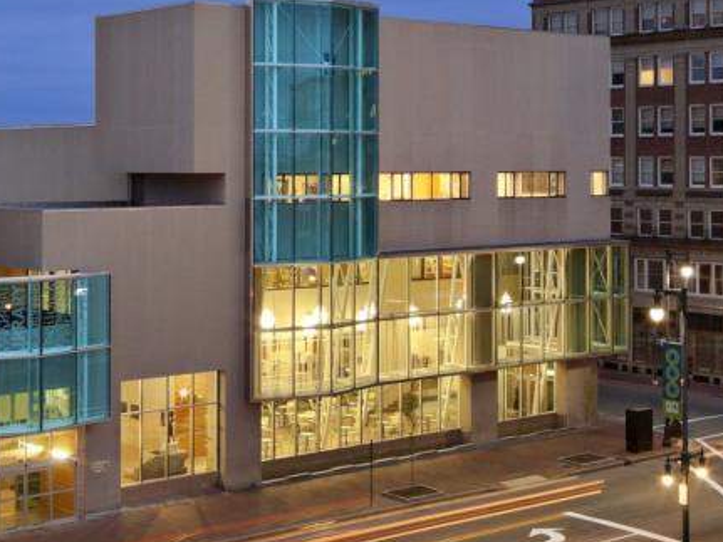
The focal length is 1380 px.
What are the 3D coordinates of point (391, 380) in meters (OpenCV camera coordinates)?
(1.11, 3.94, 49.99)

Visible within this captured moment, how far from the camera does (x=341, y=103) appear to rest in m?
47.9

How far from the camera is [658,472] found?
4821 centimetres

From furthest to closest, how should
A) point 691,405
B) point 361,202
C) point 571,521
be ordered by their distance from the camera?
point 691,405 → point 361,202 → point 571,521

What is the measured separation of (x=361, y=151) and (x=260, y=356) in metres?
8.12

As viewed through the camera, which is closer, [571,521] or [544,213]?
[571,521]

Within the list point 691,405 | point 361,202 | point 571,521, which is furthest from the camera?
point 691,405

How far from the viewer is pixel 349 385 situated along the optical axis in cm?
4815

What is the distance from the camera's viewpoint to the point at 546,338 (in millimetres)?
54779

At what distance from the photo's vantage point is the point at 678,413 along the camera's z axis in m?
52.7

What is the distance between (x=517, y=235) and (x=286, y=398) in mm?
13470

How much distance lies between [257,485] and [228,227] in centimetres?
877

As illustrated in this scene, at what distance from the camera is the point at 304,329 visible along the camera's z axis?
154 ft

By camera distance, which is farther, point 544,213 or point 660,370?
point 660,370

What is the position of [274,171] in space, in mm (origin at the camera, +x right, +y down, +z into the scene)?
(-2893, -3315, 46508)

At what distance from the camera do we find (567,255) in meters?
55.1

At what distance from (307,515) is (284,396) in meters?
5.20

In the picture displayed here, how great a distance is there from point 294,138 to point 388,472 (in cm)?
1219

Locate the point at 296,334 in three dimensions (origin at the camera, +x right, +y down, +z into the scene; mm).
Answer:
(-2182, 2147, 46865)

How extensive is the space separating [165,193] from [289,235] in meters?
5.61

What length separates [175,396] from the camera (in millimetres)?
45373

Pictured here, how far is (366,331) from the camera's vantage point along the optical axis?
48.7 m

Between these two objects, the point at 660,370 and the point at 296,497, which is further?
the point at 660,370
